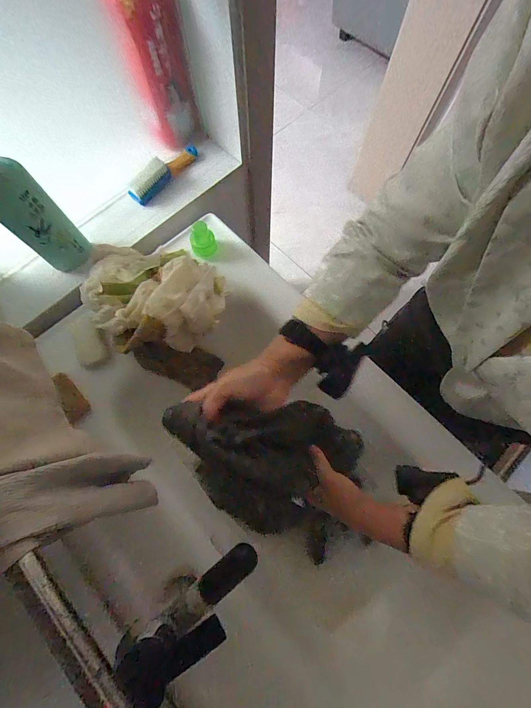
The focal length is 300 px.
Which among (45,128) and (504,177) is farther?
(45,128)

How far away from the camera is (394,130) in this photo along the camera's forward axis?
4.000ft

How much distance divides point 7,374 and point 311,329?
31.5 cm

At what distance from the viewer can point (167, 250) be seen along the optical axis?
53.9 centimetres

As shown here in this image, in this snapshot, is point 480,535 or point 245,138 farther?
point 245,138

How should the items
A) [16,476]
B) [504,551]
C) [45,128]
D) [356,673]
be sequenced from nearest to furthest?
[16,476]
[504,551]
[356,673]
[45,128]

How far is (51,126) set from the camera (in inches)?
20.19

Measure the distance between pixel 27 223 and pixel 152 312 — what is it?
21.7 centimetres

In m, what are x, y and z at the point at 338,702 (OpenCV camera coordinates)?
(0.094, 0.449, 0.388)

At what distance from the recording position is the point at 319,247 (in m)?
1.647

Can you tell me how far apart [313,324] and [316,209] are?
4.804 feet

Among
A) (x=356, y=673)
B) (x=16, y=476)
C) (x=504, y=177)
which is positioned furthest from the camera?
(x=356, y=673)

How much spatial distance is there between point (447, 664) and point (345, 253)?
0.544 m

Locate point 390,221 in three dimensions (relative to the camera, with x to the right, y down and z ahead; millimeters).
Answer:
(126, -134, 304)

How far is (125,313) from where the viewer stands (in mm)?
411

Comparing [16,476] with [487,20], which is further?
[487,20]

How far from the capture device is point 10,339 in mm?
343

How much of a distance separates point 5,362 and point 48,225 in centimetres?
24.1

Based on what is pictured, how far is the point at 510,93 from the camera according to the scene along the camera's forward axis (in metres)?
0.156

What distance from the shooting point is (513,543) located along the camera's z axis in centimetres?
27.3

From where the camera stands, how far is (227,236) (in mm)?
547

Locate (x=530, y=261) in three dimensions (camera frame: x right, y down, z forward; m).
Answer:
(0.183, -0.064, 0.208)

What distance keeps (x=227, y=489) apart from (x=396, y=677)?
0.331 metres
